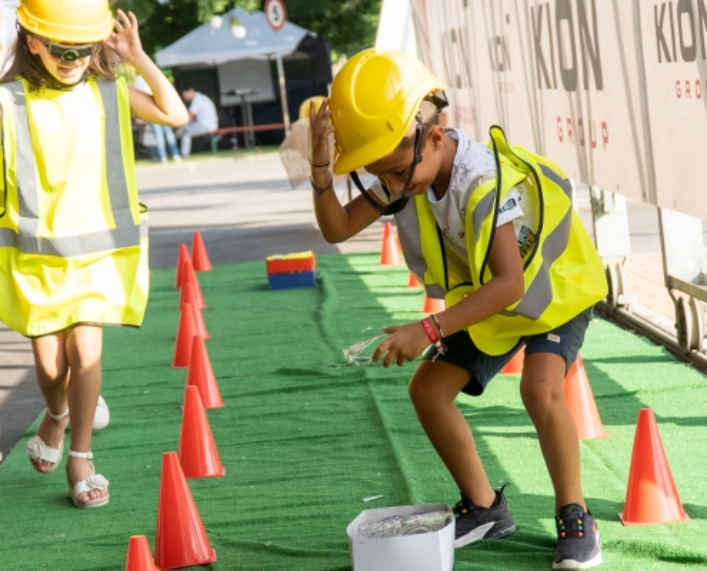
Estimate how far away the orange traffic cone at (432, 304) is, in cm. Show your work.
Opposite edges: (423, 305), (445, 305)
Actual size ≈ 15.4 cm
Size in the image = 445 - 423 = 22 px
Focal length ≈ 1880 px
Distance = focal length × actual size / size in the image = 1880 × 15.4 / 22 = 1316.0 cm
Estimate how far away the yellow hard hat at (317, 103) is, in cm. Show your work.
Opposite edges: (319, 95), (298, 119)
Actual size ≈ 36.7 cm
Size in the image = √((319 - 298)² + (119 - 95)²) = 32 px
Distance = focal length × actual size / size in the image = 1880 × 36.7 / 32 = 2156.1 cm
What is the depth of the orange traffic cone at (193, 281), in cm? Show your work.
Opposite edges: (186, 259), (202, 309)
Actual size ≈ 41.3 cm
Size in the image = √((202 - 186)² + (309 - 259)²) = 52 px
Distance = focal length × actual size / size in the image = 1880 × 41.3 / 52 = 1493.2 cm
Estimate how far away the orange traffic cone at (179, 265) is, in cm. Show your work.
Opposite edges: (185, 244), (178, 288)
Actual size ≈ 41.3 cm
Size in the image = √((185 - 178)² + (288 - 244)²) = 45 px
Distance = focal length × actual size / size in the image = 1880 × 41.3 / 45 = 1725.4 cm
